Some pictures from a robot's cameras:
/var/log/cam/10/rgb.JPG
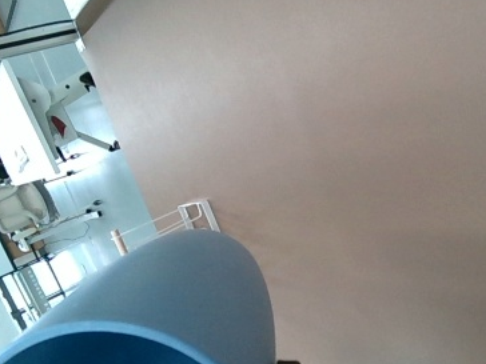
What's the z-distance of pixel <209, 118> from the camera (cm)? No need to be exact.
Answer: 90 centimeters
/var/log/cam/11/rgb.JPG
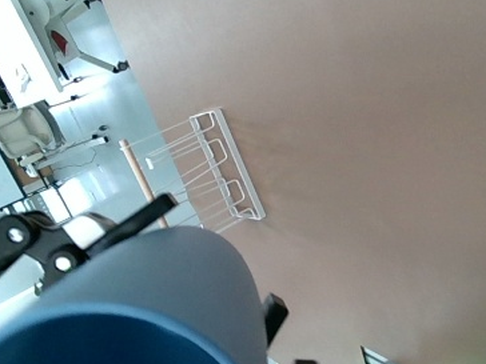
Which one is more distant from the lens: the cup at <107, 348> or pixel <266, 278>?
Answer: pixel <266, 278>
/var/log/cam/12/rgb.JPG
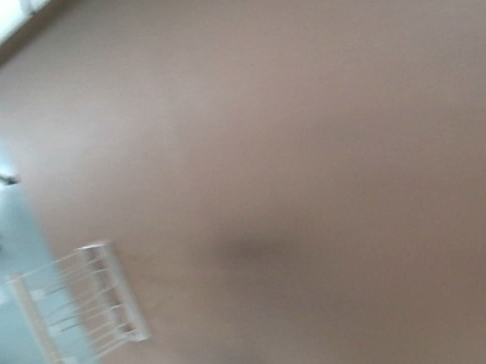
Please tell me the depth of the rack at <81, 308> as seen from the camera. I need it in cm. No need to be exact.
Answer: 136 centimeters
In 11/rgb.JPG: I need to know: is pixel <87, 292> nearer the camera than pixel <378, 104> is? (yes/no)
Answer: yes
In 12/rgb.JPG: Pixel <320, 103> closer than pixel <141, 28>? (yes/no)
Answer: yes
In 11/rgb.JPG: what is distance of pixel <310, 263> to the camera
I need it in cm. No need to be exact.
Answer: 95 centimeters
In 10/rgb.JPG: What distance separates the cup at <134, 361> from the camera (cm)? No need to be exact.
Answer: 20 centimeters
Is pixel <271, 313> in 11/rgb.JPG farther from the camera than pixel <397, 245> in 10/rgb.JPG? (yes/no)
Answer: no
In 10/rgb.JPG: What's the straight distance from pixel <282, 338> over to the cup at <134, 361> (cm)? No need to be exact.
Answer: 84 centimeters
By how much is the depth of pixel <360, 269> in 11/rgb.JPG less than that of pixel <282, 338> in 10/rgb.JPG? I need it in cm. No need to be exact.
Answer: 19 centimeters
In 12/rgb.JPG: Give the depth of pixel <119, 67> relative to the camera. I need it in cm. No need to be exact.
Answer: 84 centimeters
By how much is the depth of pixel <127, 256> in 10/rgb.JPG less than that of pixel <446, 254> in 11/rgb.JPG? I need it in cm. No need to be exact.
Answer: 46 centimeters
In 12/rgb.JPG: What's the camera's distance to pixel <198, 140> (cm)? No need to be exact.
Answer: 75 centimeters
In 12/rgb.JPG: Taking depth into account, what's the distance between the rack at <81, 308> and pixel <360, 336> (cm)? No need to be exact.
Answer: 92 centimeters
